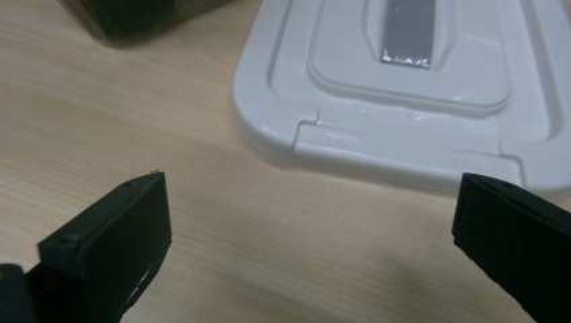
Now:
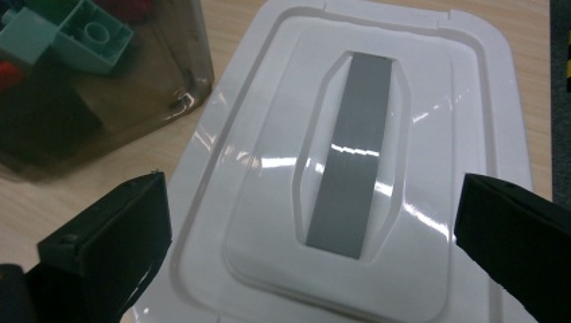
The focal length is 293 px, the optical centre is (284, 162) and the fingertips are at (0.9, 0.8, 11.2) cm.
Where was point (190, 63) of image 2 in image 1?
out of view
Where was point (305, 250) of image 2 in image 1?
[380, 65]
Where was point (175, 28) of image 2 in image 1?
out of view
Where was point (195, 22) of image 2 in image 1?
out of view
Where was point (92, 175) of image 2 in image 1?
[172, 41]
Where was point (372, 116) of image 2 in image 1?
out of view
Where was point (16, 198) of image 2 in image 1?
[105, 59]
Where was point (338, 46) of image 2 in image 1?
out of view
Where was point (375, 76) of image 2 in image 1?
out of view
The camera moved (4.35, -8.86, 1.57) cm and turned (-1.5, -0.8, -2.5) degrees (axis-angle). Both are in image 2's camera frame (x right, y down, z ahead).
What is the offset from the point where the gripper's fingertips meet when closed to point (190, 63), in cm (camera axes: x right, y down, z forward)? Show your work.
Match in image 1: out of view, so can't triangulate
Estimated depth ≈ 16.1 cm
Right of the camera = (x - centre x) * depth / focal length = (190 - 284) * 16.1 / 293 = -5.2 cm
Down from the camera = (y - centre y) * depth / focal length = (63 - 162) * 16.1 / 293 = -5.4 cm
From the fingertips = (right, down, depth) - fingertips = (-5.2, -5.4, 16.1) - (0.9, 0.8, 11.2) = (-6.1, -6.2, 4.9) cm
Would the fingertips close on that exact spot? no
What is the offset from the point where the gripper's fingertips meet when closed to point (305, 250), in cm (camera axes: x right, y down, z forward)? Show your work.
Match in image 1: (380, 65)
Lens distortion: small
Corrected for the turn = (380, 65) rotated by (1.5, 0.8, 2.5) degrees = (390, 60)
Shift in y = 60 - 250 = -190 px
Pixels from centre = 60 - 162 = -102 px
Depth = (focal length * move down - pixels from centre * move ahead) / shift = (293 * (-8.86) - (-102) * 1.57) / (-190) = (-2595.98 - (-160.14)) / (-190) = -2435.84 / (-190) = 12.8 cm
Right of the camera = (x - centre x) * depth / focal length = (305 - 284) * 12.8 / 293 = 0.9 cm
Down from the camera = (y - centre y) * depth / focal length = (250 - 162) * 12.8 / 293 = 3.8 cm
From the fingertips = (right, down, depth) - fingertips = (0.9, 3.8, 12.8) - (0.9, 0.8, 11.2) = (0.0, 3.0, 1.6) cm
Would the fingertips close on that exact spot? no
